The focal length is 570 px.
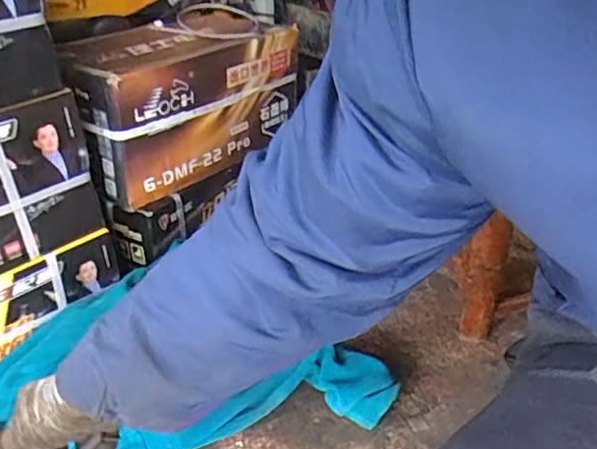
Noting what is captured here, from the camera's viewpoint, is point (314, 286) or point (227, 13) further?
point (227, 13)

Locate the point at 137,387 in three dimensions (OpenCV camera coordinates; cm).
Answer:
(-11.8, 12.0, 41.8)

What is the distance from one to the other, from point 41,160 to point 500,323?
0.75 meters

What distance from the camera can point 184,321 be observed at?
1.297 feet

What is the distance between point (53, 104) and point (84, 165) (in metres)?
0.09

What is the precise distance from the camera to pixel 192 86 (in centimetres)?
84.9

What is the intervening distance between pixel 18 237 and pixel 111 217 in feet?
0.59

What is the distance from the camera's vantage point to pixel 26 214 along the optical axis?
28.36 inches

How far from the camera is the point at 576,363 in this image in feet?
1.21

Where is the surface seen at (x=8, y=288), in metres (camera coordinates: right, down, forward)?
(-0.377, 0.083, 0.735)

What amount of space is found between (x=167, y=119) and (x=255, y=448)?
0.48m

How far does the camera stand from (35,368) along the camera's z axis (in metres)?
0.72

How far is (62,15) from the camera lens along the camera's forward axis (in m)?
0.87

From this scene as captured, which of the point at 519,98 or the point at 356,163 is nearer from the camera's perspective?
the point at 519,98

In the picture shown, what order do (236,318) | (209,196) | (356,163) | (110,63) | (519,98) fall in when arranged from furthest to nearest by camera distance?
(209,196), (110,63), (236,318), (356,163), (519,98)

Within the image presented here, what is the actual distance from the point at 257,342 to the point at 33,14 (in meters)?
0.48

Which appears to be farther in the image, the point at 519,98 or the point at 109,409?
the point at 109,409

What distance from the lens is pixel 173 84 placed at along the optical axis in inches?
32.11

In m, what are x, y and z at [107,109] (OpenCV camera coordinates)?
(-0.259, -0.156, 0.766)

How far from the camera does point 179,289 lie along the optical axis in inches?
15.53

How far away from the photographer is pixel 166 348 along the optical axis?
40.6 centimetres

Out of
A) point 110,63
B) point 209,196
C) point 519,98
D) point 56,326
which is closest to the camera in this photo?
point 519,98

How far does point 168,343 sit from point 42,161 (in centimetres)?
41.4
